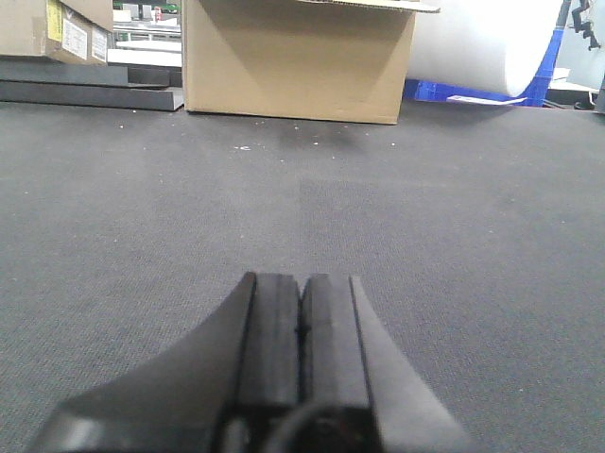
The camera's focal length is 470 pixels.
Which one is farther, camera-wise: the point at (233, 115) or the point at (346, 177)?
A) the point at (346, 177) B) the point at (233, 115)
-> B
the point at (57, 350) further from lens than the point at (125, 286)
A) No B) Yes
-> A
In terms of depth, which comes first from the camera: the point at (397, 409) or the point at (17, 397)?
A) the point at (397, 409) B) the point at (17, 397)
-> A
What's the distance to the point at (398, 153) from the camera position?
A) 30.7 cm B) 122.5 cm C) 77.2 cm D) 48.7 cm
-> C
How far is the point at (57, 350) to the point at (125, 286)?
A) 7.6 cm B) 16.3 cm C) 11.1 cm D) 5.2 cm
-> A
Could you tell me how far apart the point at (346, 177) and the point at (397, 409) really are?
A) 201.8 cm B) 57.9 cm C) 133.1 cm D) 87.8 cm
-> B
